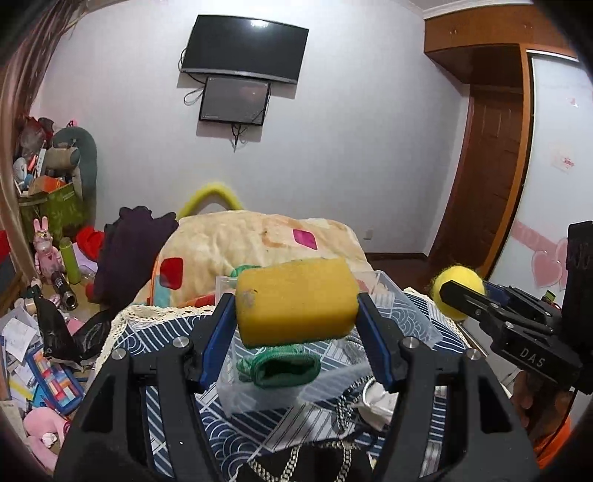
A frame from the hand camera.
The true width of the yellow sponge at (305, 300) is 4.2 cm.
